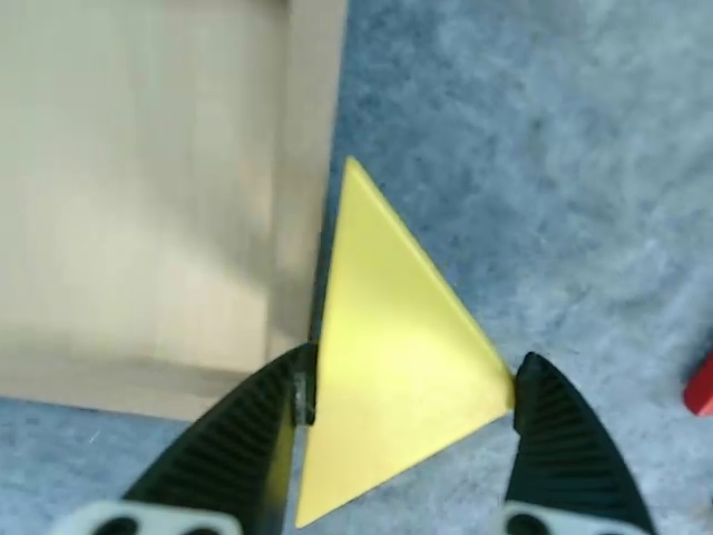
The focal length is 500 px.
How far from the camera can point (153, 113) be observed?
10.9 centimetres

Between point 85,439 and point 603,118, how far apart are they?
171 millimetres

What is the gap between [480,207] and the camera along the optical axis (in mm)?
119

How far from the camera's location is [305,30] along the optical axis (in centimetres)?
9.4

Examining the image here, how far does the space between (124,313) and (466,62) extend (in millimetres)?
105

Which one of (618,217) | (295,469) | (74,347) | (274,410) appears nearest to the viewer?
(274,410)

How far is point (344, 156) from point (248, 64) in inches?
1.08

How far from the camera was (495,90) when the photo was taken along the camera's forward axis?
0.106m

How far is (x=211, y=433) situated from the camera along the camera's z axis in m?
0.089

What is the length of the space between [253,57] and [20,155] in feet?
0.194

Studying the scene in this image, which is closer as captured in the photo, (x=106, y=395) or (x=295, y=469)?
(x=106, y=395)

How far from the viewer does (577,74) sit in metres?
0.104

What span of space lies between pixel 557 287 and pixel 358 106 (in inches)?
2.64

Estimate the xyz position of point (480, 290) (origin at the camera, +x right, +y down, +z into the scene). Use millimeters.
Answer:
(29, 6, 129)

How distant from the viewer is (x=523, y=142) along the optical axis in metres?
0.111

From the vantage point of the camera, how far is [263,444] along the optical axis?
9.0cm

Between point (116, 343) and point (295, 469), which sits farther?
point (295, 469)

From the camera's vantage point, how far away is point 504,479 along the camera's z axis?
0.531 ft

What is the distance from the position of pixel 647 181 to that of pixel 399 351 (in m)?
0.068

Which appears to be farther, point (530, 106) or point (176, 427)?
point (176, 427)

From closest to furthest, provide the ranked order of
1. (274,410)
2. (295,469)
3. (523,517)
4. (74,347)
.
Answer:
1. (523,517)
2. (274,410)
3. (74,347)
4. (295,469)

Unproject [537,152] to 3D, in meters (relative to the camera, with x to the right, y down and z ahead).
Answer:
(0.037, -0.026, 0.112)

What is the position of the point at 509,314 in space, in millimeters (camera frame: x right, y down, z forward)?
(37, 12, 133)
